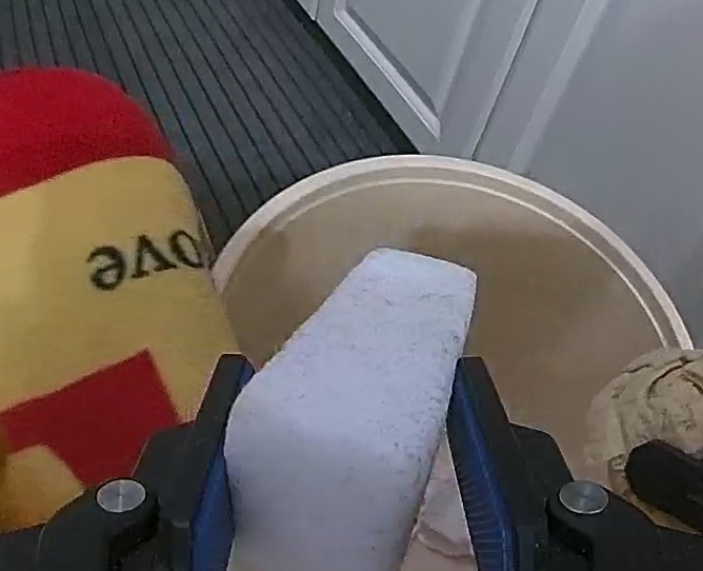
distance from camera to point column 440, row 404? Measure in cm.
10.7 cm.
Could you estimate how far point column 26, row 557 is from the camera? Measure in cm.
7.0 cm.
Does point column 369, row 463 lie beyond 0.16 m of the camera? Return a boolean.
False
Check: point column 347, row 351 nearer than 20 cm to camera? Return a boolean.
True
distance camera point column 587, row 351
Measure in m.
0.396 m.
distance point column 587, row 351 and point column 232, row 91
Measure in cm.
79.8 cm.
